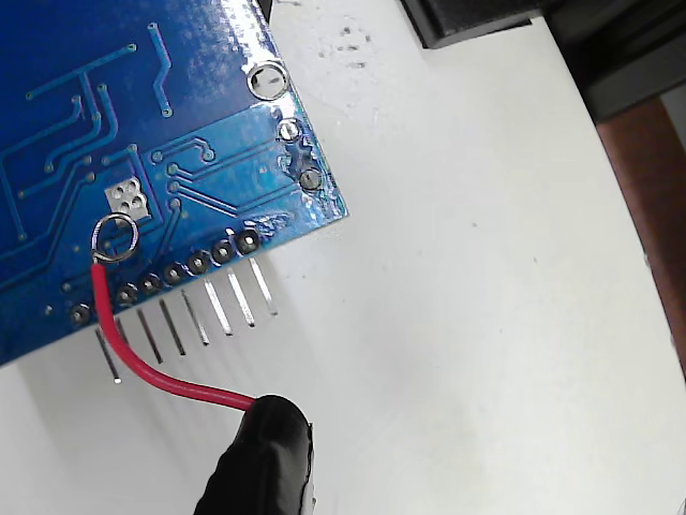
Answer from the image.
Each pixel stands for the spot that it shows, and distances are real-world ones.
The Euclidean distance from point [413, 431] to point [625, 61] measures 13.5 centimeters.
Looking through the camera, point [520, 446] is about 23.2 centimeters away.
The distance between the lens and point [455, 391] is 22.9 centimeters.
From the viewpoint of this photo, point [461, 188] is 23.2 centimeters away.
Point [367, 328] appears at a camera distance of 22.4 centimeters.
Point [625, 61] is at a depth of 21.1 centimeters.
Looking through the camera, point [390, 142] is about 22.7 centimeters away.
